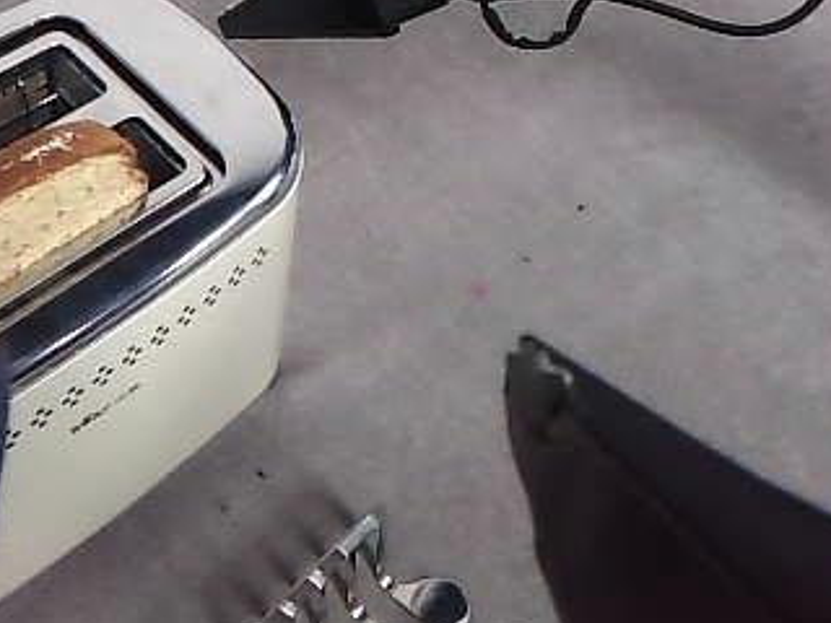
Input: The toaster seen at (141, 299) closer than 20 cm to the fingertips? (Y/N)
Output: N
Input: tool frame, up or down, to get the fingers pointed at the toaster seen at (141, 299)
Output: down
